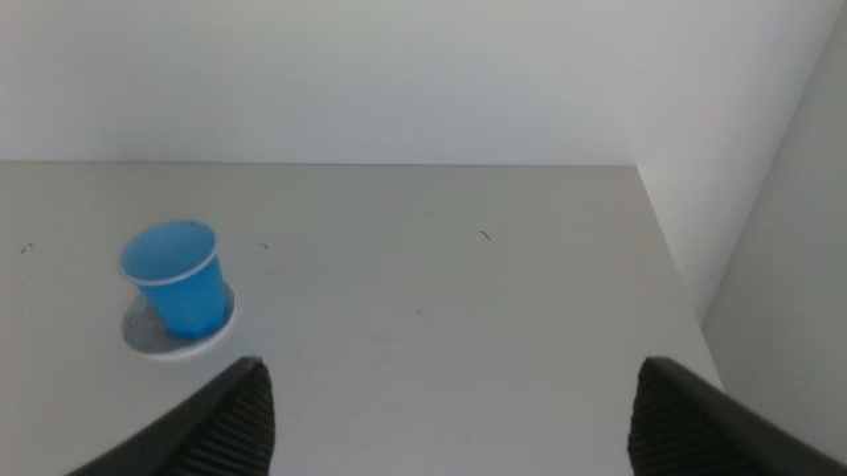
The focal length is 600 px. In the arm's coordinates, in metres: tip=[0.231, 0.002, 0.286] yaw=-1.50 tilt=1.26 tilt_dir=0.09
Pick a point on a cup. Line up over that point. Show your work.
Cup: at (175, 277)
Going straight down, the gripper lands: below the image
Offset right in the image ≈ -0.186 m
Offset up in the image ≈ 0.237 m
Image right, in the arm's axes = (cos(yaw), sin(yaw)) = (cos(-1.50), sin(-1.50)) = (0.071, -0.997)
Image up, in the arm's axes = (-sin(yaw), cos(yaw)) = (0.997, 0.071)
Move = offset right * image right + offset up * image up = -0.186 * (0.071, -0.997) + 0.237 * (0.997, 0.071) = (0.223, 0.202) m
Target = tip + move = (0.231, 0.002) + (0.223, 0.202) = (0.454, 0.204) m
Distance to move = sqrt(0.223^2 + 0.202^2) = 0.301 m
Lined up before moving (within 0.02 m)? 0.301 >= 0.02, so no
